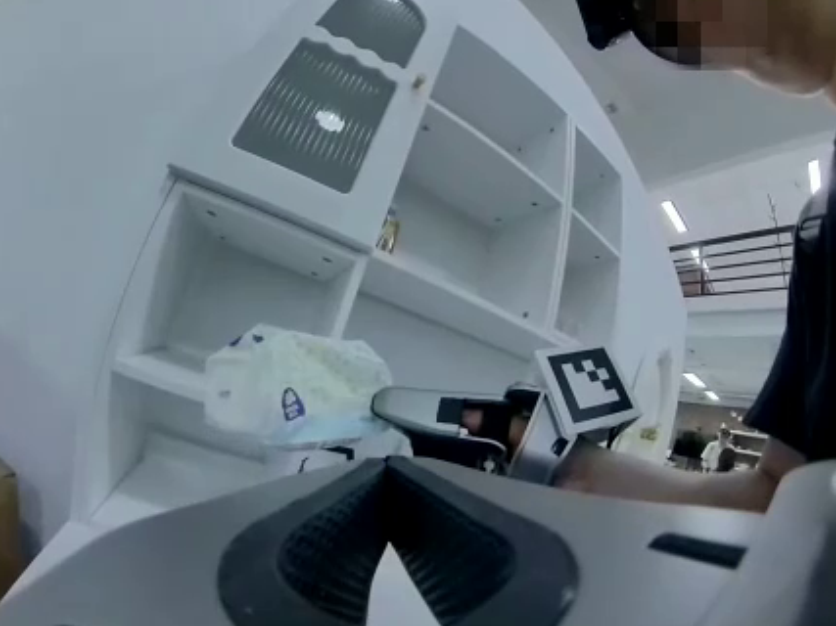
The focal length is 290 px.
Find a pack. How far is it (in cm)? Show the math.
Pixel: (292, 384)
Opposite edges: (285, 445), (304, 333)
Size in pixels = sqrt((304 - 285)**2 + (445 - 333)**2) = 114 px
Physical size ~ 8.5 cm
Distance = focal length * physical size / size in pixels = 290 * 8.5 / 114 = 21.6 cm
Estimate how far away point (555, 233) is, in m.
0.597
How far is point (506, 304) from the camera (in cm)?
67.2
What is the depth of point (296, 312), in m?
0.599
